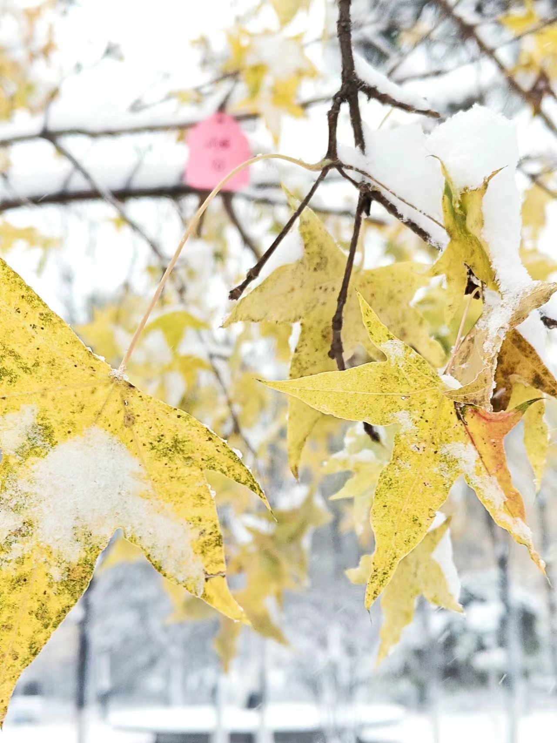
Q: Along the viewing direction, how far away is the surface at (x=31, y=602), in cm? A rough figure will do.
A: It's about 32 cm away.
Q: Along the viewing direction, how far away is the yellow maple leaf at (x=419, y=447), in cm? A rough figure will do.
A: It's about 32 cm away.
Q: Along the viewing direction, how far away is the tree branch at (x=345, y=284), in cm? A rough figure will do.
A: It's about 37 cm away.
Q: Along the viewing direction, how far away is the pink tag at (x=217, y=153), in cm? A rough figure will do.
A: It's about 88 cm away.
